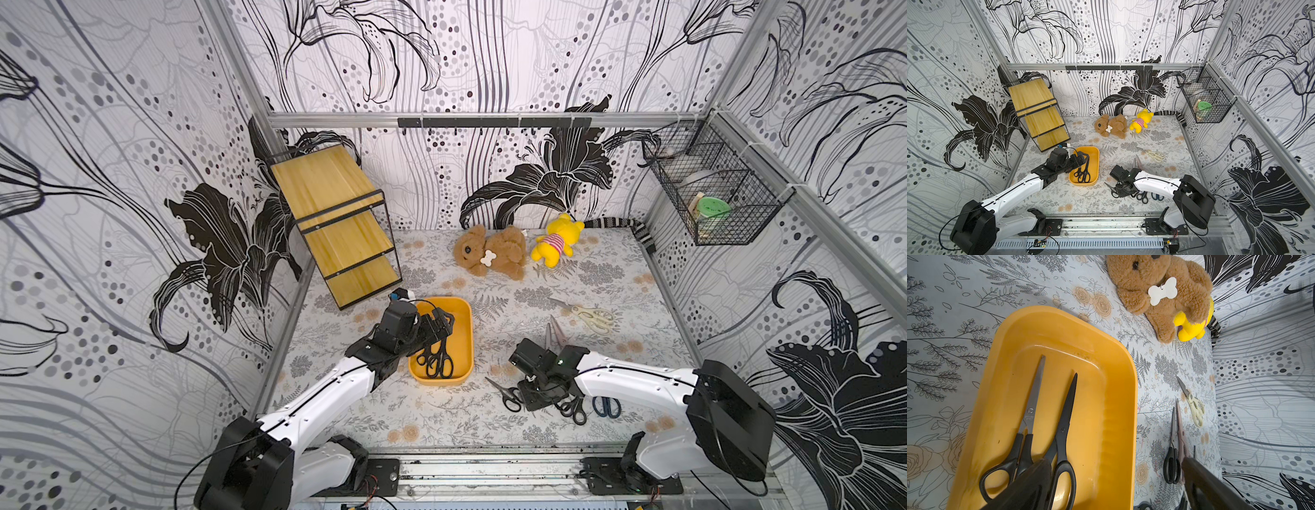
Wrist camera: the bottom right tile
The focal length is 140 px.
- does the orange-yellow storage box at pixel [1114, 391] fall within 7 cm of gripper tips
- No
